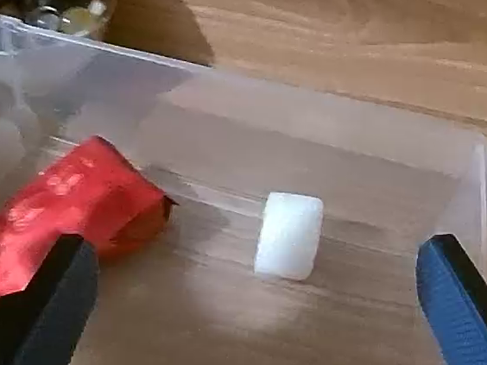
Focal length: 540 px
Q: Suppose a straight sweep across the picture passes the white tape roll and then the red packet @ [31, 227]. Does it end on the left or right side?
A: left
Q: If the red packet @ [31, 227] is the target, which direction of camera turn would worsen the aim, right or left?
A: right
